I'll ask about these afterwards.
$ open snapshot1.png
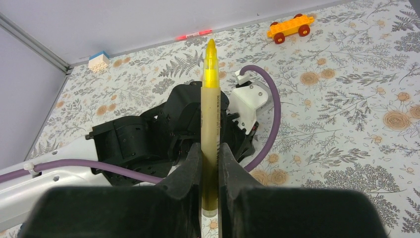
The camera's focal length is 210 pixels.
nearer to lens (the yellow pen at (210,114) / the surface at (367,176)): The yellow pen at (210,114).
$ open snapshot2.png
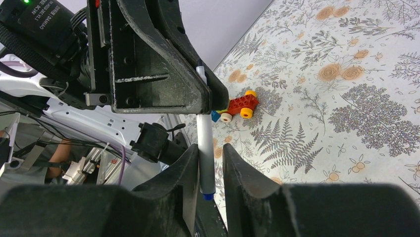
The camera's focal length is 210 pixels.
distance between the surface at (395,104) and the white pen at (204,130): 30.2 cm.
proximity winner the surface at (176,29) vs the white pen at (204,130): The white pen at (204,130).
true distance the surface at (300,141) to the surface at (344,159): 7.6 cm.
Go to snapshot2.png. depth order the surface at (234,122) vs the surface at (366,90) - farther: The surface at (234,122).
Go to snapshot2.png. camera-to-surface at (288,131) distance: 39.6 cm.
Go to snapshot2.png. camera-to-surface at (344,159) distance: 30.3 cm.
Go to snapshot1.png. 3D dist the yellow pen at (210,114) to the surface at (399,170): 40.5 cm.
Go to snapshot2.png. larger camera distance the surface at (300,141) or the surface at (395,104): The surface at (300,141).
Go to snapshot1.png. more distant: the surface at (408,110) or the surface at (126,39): The surface at (126,39).
